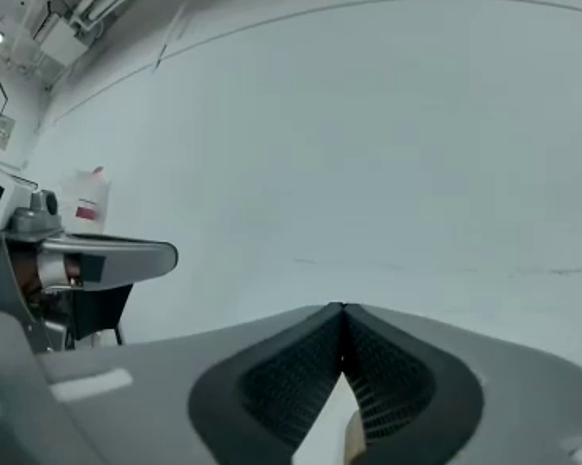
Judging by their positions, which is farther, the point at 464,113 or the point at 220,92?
the point at 220,92

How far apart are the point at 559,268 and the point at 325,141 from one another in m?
0.768

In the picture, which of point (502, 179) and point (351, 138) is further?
point (351, 138)

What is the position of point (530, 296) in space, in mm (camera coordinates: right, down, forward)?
(577, 192, 414)

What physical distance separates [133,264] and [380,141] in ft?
2.152

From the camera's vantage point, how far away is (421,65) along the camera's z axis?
57.3 cm

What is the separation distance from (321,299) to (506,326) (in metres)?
0.496

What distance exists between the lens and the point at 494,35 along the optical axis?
449 mm

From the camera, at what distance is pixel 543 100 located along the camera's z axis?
389mm

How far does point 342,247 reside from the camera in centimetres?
65.7

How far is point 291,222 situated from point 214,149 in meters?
0.457

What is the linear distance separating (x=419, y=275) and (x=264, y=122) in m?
0.716

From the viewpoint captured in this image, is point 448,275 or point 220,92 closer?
point 448,275

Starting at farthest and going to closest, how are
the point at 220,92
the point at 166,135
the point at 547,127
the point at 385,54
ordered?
the point at 166,135 → the point at 220,92 → the point at 385,54 → the point at 547,127

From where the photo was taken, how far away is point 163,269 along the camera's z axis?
0.197 metres

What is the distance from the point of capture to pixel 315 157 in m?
0.718

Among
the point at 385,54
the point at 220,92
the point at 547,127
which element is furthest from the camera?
the point at 220,92

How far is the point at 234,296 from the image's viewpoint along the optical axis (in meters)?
0.804

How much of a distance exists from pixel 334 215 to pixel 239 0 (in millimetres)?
1432

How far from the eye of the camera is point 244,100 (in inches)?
34.19

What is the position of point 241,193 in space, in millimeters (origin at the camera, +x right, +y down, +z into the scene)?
(-174, -130, 827)

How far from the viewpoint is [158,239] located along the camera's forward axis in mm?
999

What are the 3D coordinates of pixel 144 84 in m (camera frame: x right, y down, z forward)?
(-0.972, -0.876, 1.273)
